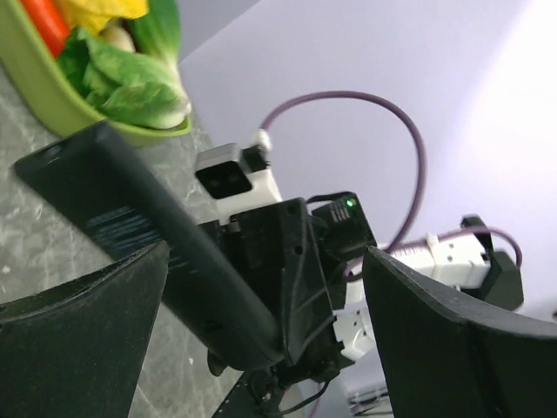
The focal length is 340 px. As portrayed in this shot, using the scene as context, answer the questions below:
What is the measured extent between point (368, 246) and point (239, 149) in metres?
0.171

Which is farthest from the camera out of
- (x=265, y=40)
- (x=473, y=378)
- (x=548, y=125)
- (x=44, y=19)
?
(x=265, y=40)

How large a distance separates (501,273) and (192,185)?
53.4 centimetres

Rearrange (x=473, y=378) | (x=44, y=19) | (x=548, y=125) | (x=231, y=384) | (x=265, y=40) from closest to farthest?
(x=473, y=378) < (x=44, y=19) < (x=231, y=384) < (x=548, y=125) < (x=265, y=40)

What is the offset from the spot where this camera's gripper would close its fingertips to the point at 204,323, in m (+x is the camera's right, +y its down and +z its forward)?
(-0.034, 0.045, 0.040)

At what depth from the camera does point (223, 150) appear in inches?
11.10

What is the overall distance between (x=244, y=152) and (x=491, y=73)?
71.1 centimetres

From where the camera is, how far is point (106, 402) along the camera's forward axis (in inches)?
3.89

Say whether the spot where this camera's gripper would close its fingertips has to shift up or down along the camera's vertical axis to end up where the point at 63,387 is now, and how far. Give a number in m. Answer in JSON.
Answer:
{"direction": "down", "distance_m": 0.024}

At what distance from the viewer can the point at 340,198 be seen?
358 millimetres

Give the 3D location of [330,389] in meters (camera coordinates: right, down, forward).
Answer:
(0.124, 0.418, 0.793)

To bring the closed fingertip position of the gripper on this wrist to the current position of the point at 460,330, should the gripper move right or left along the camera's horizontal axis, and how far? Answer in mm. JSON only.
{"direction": "right", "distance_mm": 43}

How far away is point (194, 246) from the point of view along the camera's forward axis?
15.5 centimetres

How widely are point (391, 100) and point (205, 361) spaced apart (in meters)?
0.675

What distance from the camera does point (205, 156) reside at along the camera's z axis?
0.937 ft

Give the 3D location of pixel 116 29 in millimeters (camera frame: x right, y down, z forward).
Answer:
(-252, -284, 526)

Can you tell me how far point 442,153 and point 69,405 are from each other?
834 mm

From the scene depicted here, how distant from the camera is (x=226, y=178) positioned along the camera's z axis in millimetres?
290

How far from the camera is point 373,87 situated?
0.801 metres

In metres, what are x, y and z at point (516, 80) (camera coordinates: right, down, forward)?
(0.513, -0.280, 0.723)

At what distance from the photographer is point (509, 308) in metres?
0.436

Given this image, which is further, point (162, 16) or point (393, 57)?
point (393, 57)

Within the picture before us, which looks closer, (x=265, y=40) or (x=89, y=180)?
(x=89, y=180)

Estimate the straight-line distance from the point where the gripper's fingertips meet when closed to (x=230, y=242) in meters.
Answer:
0.155

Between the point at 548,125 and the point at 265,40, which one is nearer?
the point at 548,125

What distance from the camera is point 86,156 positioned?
0.120 m

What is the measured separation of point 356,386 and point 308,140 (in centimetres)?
62.7
